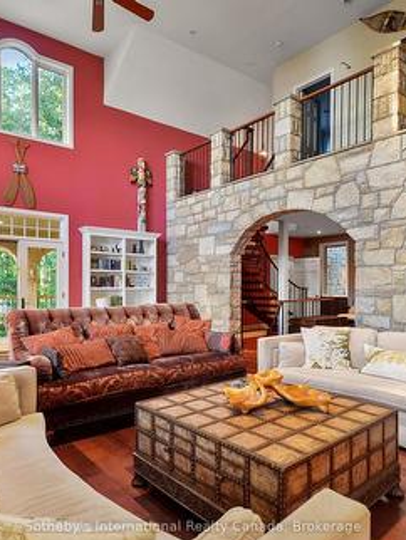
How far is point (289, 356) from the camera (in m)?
3.69
